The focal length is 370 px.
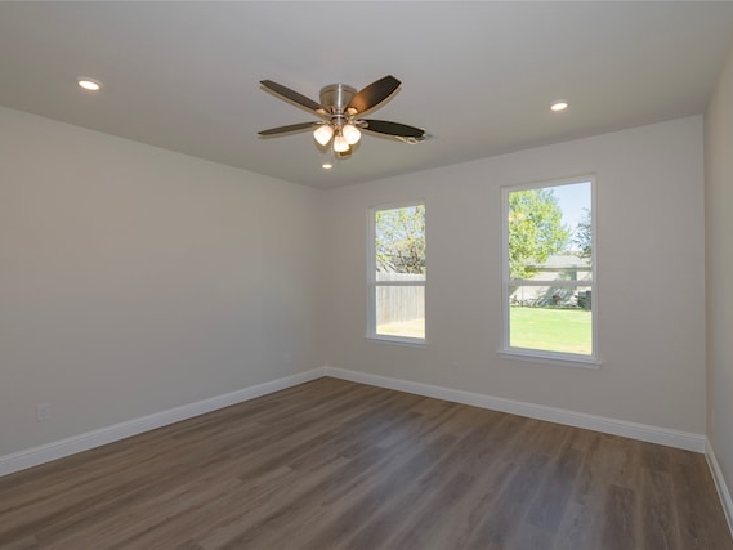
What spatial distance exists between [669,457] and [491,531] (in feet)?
5.94

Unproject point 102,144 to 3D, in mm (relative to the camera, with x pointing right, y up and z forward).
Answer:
(-2306, 1135, 3227)

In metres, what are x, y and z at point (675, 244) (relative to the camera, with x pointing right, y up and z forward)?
(2.53, 0.25, 3.06)

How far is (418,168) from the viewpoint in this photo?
4383mm

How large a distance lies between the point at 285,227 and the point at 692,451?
15.1ft

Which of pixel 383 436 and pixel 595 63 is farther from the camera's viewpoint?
pixel 383 436

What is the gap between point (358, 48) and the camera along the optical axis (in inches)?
81.0

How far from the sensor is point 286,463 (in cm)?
286

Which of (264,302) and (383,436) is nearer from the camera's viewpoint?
(383,436)

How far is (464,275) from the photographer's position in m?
4.19

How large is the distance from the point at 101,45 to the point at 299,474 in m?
2.94

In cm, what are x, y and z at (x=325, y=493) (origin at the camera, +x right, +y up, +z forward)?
(-27, -144, 244)

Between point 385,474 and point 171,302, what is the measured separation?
260 cm

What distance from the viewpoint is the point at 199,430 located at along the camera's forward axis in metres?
3.47

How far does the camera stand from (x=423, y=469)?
2.75 m

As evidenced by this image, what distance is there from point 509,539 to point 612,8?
274cm

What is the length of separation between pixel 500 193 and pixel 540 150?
0.55m

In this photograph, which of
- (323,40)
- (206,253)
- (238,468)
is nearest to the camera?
(323,40)

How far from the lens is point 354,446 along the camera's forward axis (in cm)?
314

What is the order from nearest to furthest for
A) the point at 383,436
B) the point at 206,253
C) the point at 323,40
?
1. the point at 323,40
2. the point at 383,436
3. the point at 206,253

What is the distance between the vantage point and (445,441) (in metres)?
3.22

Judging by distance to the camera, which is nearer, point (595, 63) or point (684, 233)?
point (595, 63)

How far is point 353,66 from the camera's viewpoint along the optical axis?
2222 mm
